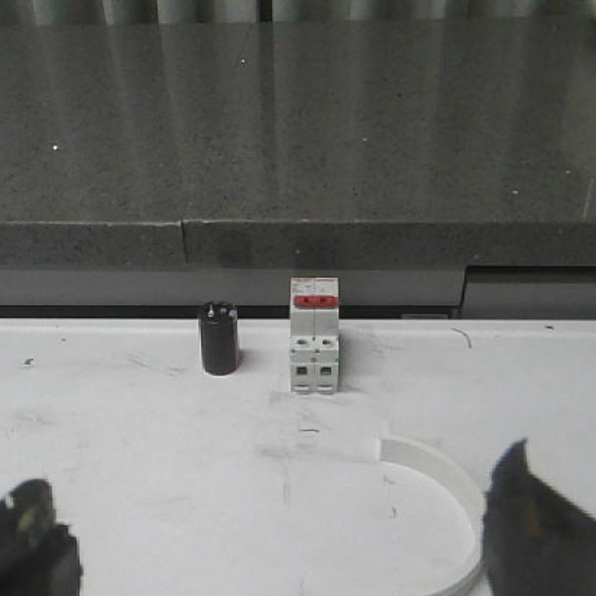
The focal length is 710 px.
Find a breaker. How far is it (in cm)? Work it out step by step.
Location: (314, 295)
Edge pixels: (314, 278), (314, 391)
Size in the image = 391 - 278 = 113 px
Physical size ≈ 8.3 cm
Distance = focal length · physical size / size in the image = 710 · 8.3 / 113 = 52.2 cm
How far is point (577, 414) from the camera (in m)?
0.505
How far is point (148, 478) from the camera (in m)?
0.471
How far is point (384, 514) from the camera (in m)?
0.441
